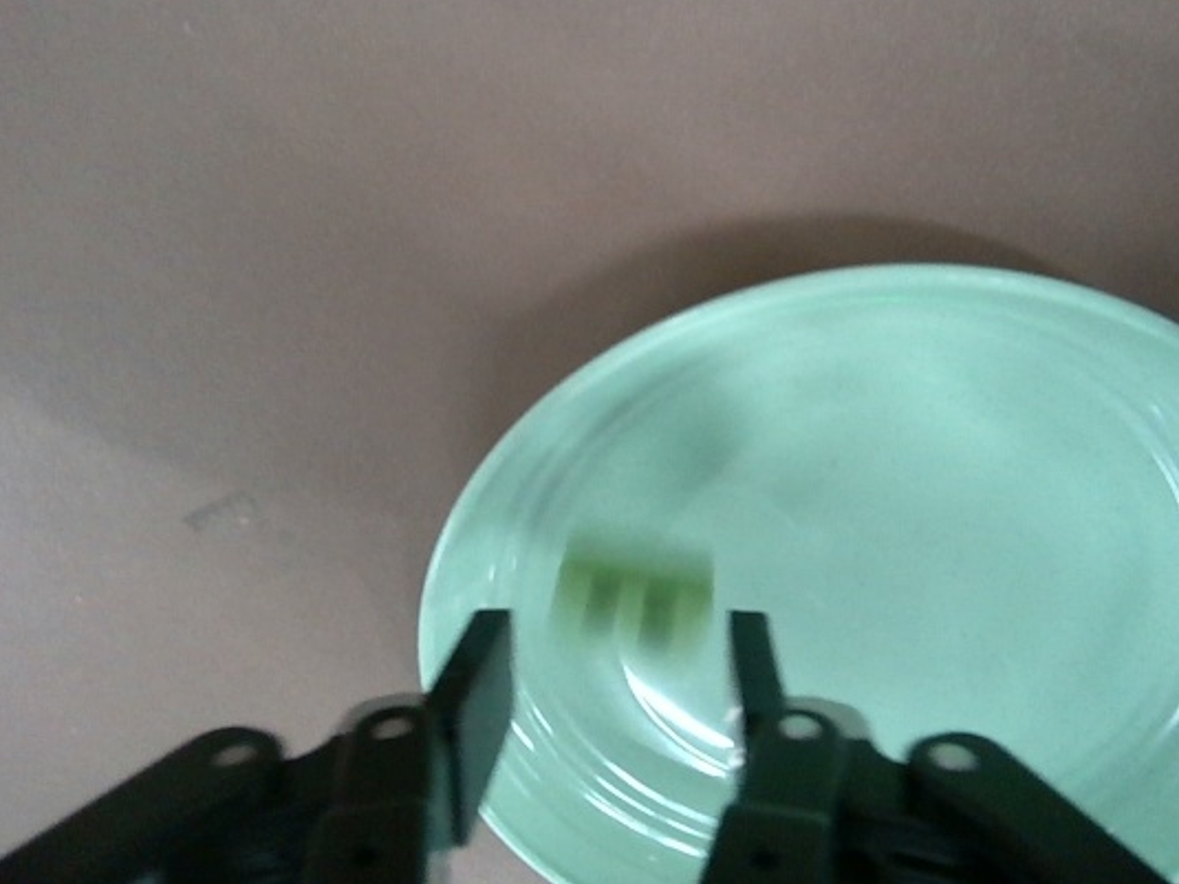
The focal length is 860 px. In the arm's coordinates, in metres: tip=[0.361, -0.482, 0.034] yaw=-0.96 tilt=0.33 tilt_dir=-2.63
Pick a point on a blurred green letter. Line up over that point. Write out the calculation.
Blurred green letter: pixel (635, 600)
Spot straight below the gripper: (629, 579)
Gap right in the image ~ 0.000 m
Gap up in the image ~ -0.006 m
Image right, in the arm's axes = (cos(yaw), sin(yaw)) = (cos(-0.96), sin(-0.96)) = (0.574, -0.819)
Image up, in the arm's axes = (-sin(yaw), cos(yaw)) = (0.819, 0.574)
Move = gap right * image right + gap up * image up = 0.000 * (0.574, -0.819) + (-0.006) * (0.819, 0.574) = (-0.005, -0.003) m
New position = tip + move = (0.361, -0.482) + (-0.005, -0.003) = (0.356, -0.485) m
Length of the move = sqrt((-0.005)**2 + (-0.003)**2) = 0.006 m
Already lined up (within 0.02 m)? 0.006 < 0.02, so yes
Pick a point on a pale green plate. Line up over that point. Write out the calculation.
Pale green plate: pixel (950, 490)
Spot straight below the gripper: (629, 579)
Gap right in the image ~ 0.071 m
Gap up in the image ~ 0.021 m
Image right, in the arm's axes = (cos(yaw), sin(yaw)) = (cos(-0.96), sin(-0.96)) = (0.574, -0.819)
Image up, in the arm's axes = (-sin(yaw), cos(yaw)) = (0.819, 0.574)
Move = gap right * image right + gap up * image up = 0.071 * (0.574, -0.819) + 0.021 * (0.819, 0.574) = (0.058, -0.046) m
New position = tip + move = (0.361, -0.482) + (0.058, -0.046) = (0.419, -0.528) m
Length of the move = sqrt(0.058**2 + (-0.046)**2) = 0.074 m
Already lined up (within 0.02 m)? 0.074 >= 0.02, so no
